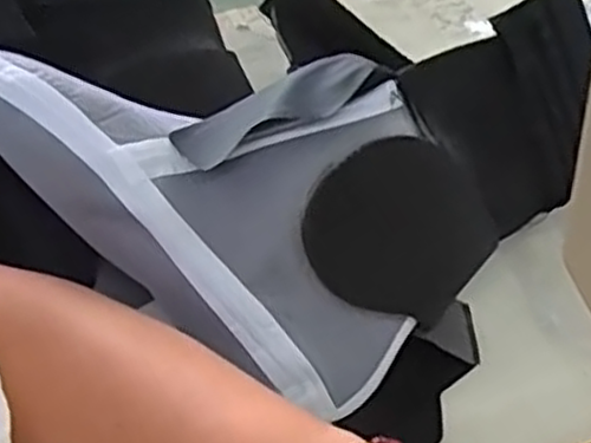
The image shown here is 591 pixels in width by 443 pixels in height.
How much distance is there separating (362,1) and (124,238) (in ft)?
1.08

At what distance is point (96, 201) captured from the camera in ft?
1.43

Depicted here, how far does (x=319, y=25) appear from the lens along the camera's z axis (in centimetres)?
59.3

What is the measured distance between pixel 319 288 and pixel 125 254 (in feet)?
0.34

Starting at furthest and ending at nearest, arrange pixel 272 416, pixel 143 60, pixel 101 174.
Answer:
pixel 143 60, pixel 101 174, pixel 272 416

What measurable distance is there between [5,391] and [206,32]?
274 millimetres

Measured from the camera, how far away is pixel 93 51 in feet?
1.70

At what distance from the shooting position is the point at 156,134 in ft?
1.50

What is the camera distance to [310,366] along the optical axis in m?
0.44

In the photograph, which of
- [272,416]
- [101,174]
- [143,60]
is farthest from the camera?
[143,60]

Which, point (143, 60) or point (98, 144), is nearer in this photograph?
point (98, 144)

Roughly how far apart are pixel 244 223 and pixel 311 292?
0.165 feet

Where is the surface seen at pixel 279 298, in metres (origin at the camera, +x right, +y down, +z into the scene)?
(-0.008, 0.040, 0.444)

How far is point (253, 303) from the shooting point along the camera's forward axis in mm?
439

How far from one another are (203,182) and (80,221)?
0.219 ft

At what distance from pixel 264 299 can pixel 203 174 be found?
0.07 m

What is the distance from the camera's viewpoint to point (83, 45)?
51.7 cm

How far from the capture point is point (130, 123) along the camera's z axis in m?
0.45

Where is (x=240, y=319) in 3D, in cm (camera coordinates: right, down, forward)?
(-2.8, 5.0, 43.8)

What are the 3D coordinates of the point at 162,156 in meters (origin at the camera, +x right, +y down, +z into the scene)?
(-0.070, -0.034, 0.449)

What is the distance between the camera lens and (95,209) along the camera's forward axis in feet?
1.44

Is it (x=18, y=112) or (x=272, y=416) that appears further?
(x=18, y=112)

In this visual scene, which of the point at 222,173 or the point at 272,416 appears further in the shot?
the point at 222,173
